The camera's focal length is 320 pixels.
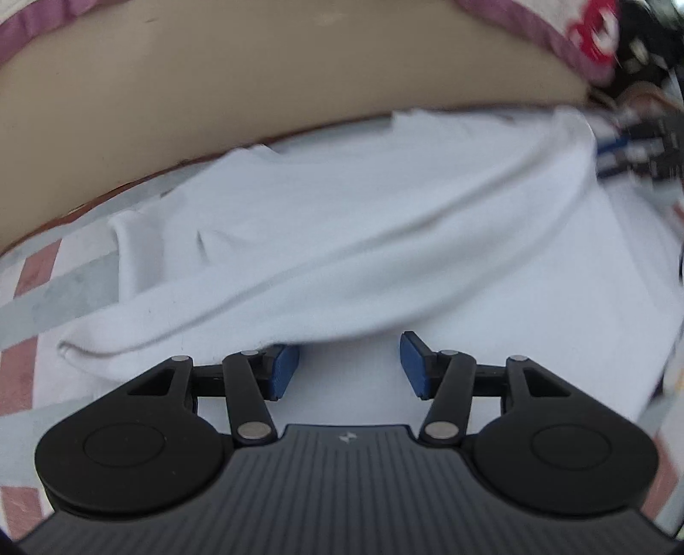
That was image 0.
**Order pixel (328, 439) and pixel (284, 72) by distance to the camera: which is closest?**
Pixel (328, 439), I think.

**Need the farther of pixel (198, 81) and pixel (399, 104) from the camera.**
Pixel (399, 104) is deeper.

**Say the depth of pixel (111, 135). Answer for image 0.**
About 0.259 meters from the camera.

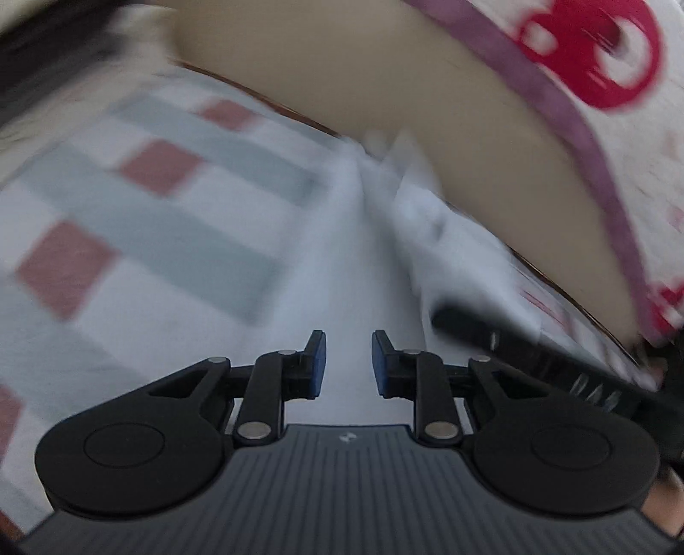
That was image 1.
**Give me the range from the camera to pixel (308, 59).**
0.360 meters, roughly.

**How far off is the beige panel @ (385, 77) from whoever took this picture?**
Looks like 0.360 meters.

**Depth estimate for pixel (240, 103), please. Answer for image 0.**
Close to 0.302 meters.

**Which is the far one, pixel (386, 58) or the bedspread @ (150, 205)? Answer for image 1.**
Pixel (386, 58), it's more distant.

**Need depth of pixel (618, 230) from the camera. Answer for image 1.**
It's roughly 0.387 meters from the lens.

